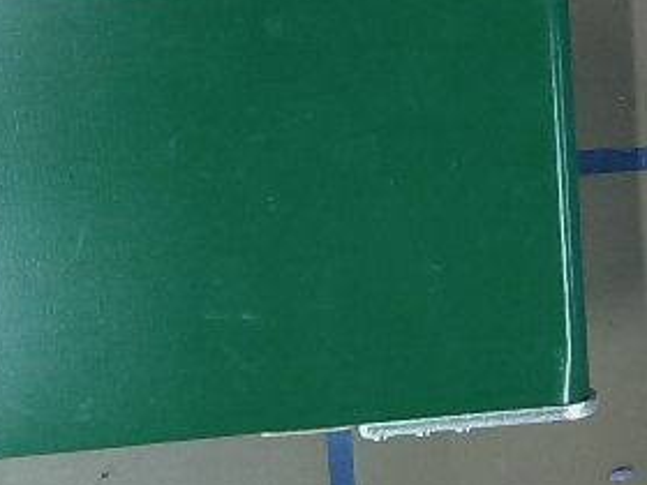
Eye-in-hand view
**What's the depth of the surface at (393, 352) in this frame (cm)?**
35.9 cm

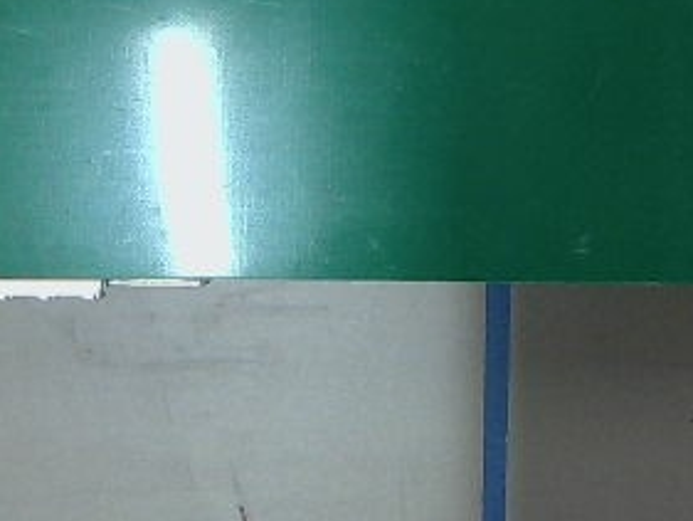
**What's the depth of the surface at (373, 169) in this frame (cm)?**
37.9 cm

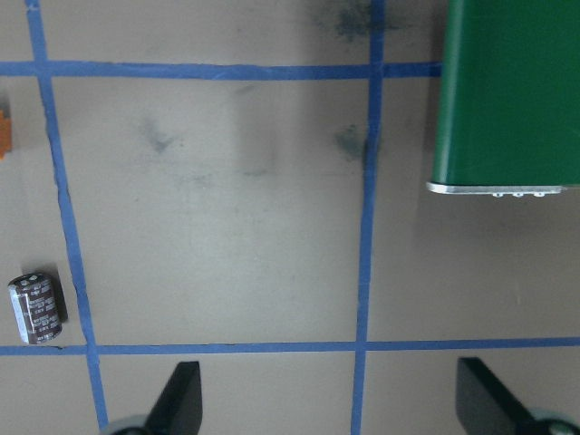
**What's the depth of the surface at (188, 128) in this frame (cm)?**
31.9 cm

